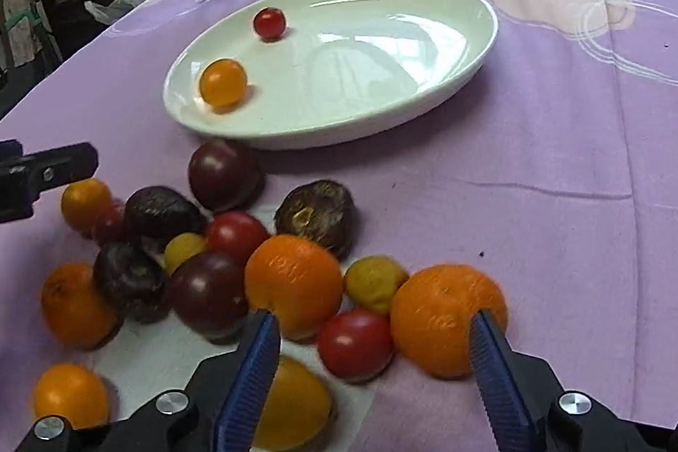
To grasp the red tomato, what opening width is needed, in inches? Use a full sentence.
In reality, the red tomato is 1.1 in wide.
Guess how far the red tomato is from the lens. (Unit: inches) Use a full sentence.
The scene depth at the red tomato is 6.2 in.
